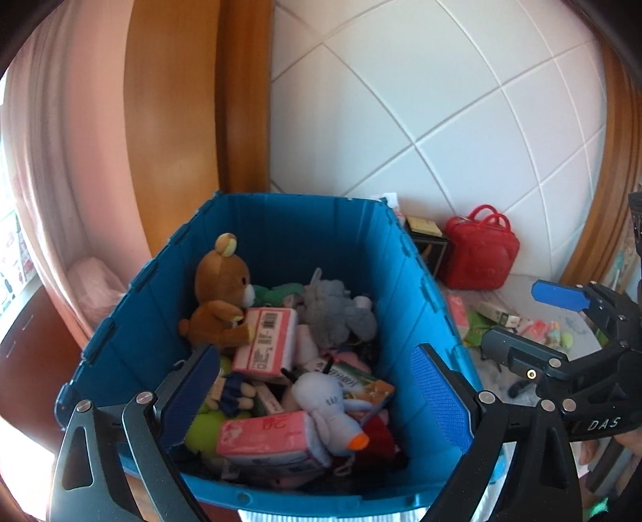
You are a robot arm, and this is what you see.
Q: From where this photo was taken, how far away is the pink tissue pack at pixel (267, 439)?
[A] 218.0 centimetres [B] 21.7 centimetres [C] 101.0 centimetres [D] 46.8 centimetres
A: [B]
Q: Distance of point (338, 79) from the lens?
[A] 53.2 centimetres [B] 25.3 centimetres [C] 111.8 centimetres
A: [A]
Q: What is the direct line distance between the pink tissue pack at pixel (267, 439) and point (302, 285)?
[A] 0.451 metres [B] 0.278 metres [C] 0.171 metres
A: [A]
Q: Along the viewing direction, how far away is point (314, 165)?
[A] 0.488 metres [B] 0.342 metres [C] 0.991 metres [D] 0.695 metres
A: [D]
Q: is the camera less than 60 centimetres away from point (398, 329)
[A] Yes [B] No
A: [A]
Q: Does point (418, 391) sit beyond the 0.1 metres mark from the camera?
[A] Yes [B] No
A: [A]
